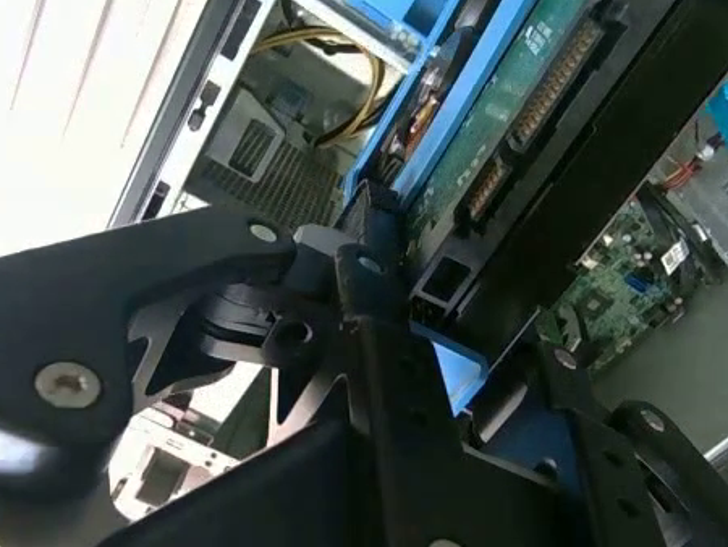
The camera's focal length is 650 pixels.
Depth check: which is nearer the camera, point (554, 127) or point (7, 308)? Tell me briefly. Pretty sure it's point (7, 308).
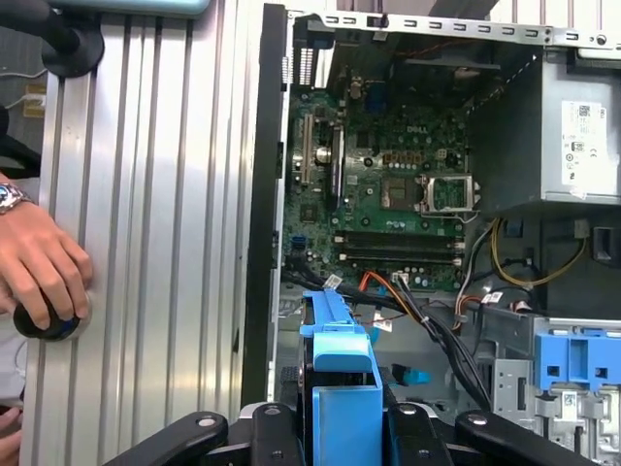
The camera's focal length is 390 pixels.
Depth check: which is nearer the camera, point (283, 81) or point (553, 278)? Tell me briefly. Pretty sure it's point (283, 81).
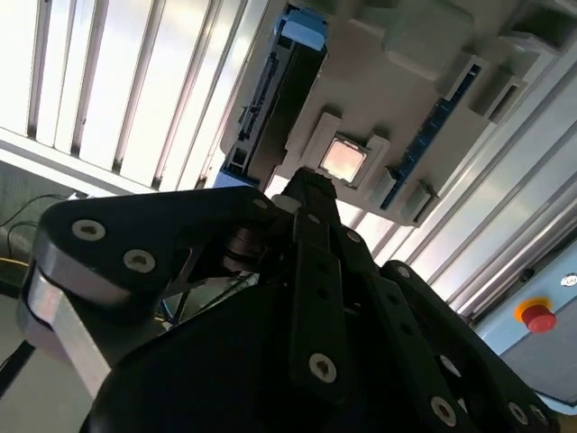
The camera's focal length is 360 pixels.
Depth check: which is nearer the camera, point (142, 220) or point (252, 217)? Tell me briefly. Pretty sure it's point (142, 220).
